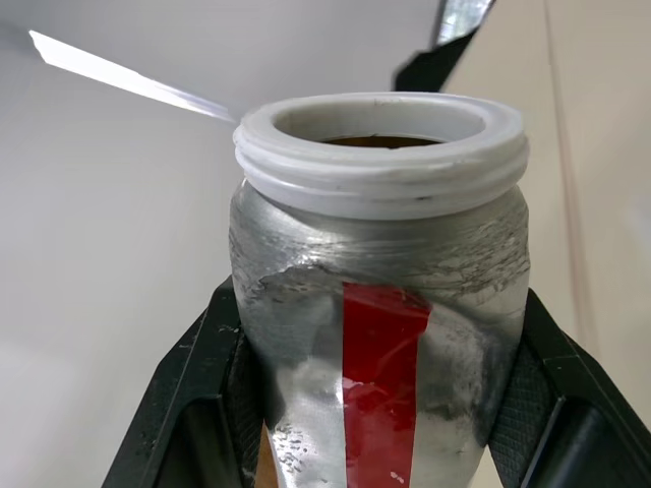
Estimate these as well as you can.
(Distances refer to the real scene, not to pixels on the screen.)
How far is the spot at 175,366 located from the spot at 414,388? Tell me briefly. Estimated: 3.6 cm.
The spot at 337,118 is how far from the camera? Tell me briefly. 6.8 cm, roughly.
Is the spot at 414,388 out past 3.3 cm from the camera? yes
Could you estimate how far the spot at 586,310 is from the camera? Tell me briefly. Maybe 18.5 cm.
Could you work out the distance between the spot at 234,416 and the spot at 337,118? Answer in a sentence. They're about 5.1 cm apart.
